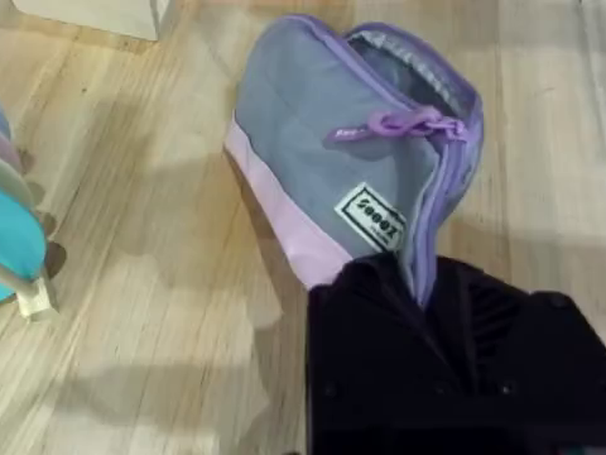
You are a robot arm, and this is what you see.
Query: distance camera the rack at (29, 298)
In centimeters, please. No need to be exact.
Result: approx. 26 cm
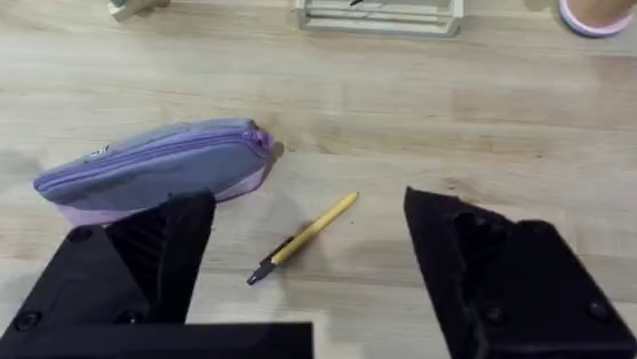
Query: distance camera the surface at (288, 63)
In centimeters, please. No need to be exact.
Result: approx. 49 cm
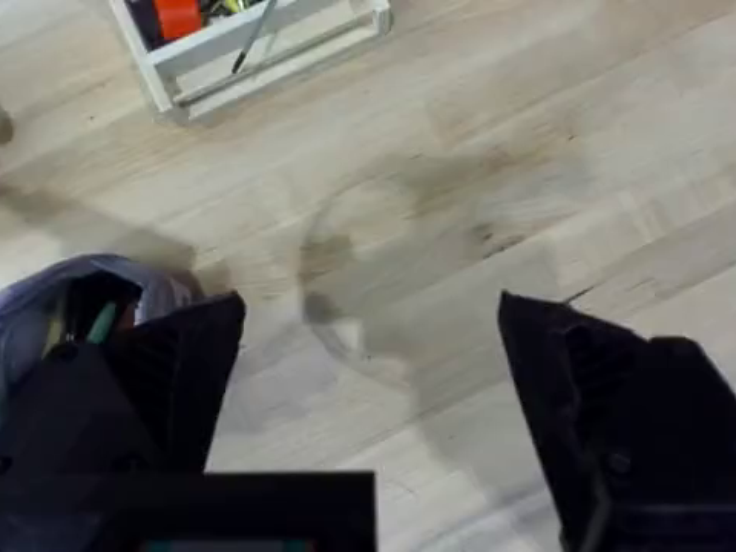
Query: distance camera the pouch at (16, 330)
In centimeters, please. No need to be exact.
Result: approx. 37 cm
